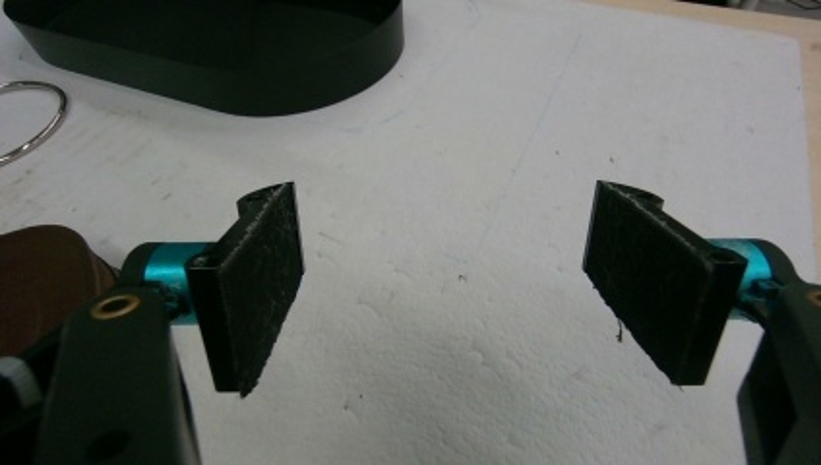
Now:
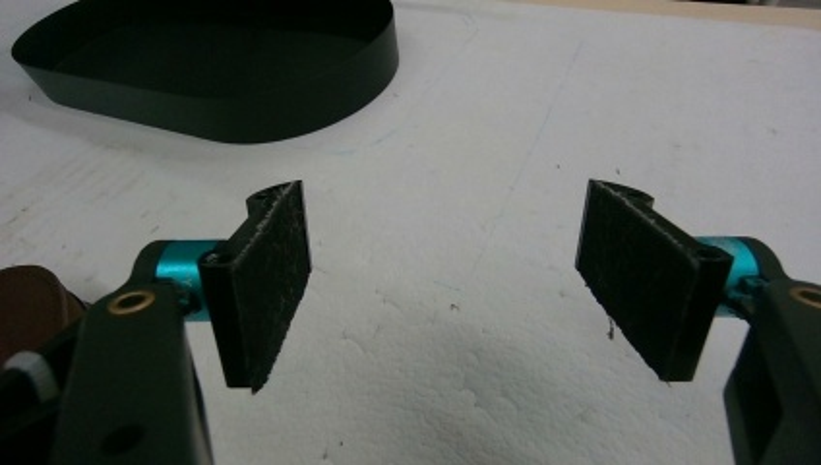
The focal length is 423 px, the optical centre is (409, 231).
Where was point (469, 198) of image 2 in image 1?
[474, 179]
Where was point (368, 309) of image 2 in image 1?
[382, 277]
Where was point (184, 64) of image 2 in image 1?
[185, 33]
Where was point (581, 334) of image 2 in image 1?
[577, 304]
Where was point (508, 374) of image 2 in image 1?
[511, 338]
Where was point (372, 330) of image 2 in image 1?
[386, 296]
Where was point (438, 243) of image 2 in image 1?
[446, 219]
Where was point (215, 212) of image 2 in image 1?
[227, 181]
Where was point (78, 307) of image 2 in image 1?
[104, 267]
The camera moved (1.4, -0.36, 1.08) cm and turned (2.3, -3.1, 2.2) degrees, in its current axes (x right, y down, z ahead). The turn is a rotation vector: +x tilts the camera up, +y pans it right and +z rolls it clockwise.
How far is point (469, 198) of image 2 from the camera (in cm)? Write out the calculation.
Same point in image 1: (474, 179)
Lens distortion: small
Corrected for the turn = (474, 179) rotated by (-2.3, 3.1, -2.2) degrees = (496, 193)
Parallax in x = 496 - 469 = 27 px
Pixels from centre = 496 - 409 = 87 px
Depth = (focal length · move right - pixels from centre · move ahead) / parallax = (423 · 1.4 - 87 · 1.08) / 27 = (592.2 - 93.96) / 27 = 498.24 / 27 = 18.5 cm
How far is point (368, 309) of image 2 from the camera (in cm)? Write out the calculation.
Same point in image 1: (382, 277)
Lens distortion: small
Corrected for the turn = (382, 277) rotated by (-2.3, 3.1, -2.2) degrees = (407, 295)
Parallax in x = 407 - 368 = 39 px
Pixels from centre = 407 - 409 = -2 px
Depth = (focal length · move right - pixels from centre · move ahead) / parallax = (423 · 1.4 - (-2) · 1.08) / 39 = (592.2 - (-2.16)) / 39 = 594.36 / 39 = 15.2 cm
